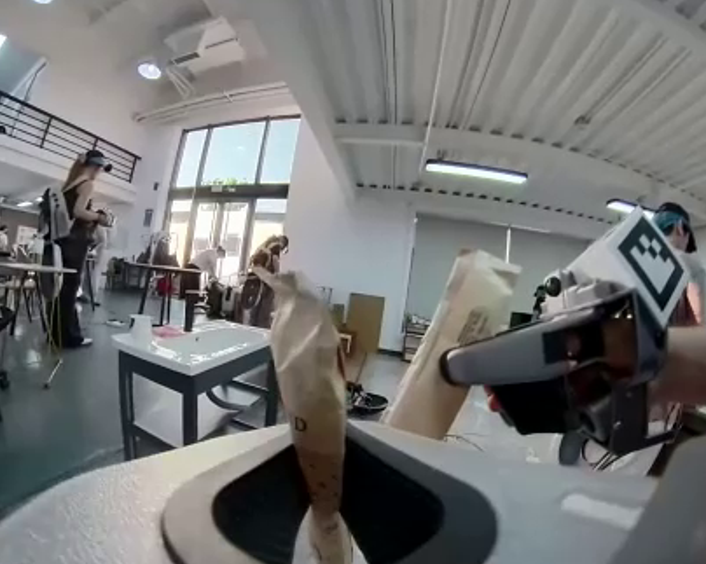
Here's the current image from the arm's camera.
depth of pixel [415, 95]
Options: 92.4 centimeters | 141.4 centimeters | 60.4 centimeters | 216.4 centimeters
216.4 centimeters
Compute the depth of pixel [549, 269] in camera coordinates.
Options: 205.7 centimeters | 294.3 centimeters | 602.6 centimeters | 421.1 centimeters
421.1 centimeters
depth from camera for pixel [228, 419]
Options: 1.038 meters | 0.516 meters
1.038 meters
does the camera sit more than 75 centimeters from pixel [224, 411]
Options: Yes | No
Yes
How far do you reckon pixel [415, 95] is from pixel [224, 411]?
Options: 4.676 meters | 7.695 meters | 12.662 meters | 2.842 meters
2.842 meters
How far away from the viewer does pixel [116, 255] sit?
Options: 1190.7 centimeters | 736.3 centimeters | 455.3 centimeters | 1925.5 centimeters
455.3 centimeters
